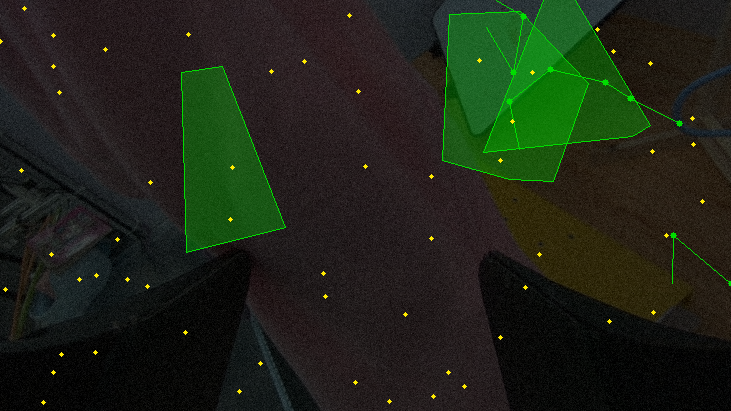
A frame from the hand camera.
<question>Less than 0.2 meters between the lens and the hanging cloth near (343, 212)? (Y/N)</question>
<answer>Y</answer>
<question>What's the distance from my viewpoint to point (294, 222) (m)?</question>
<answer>0.126</answer>
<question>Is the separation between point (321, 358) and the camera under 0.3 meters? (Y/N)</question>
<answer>Y</answer>
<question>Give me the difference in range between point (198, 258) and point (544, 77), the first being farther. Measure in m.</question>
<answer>0.227</answer>
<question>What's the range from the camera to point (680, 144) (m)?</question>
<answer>0.559</answer>
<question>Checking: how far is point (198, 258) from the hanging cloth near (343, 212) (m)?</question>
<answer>0.772</answer>
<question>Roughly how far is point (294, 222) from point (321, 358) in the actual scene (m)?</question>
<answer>0.064</answer>
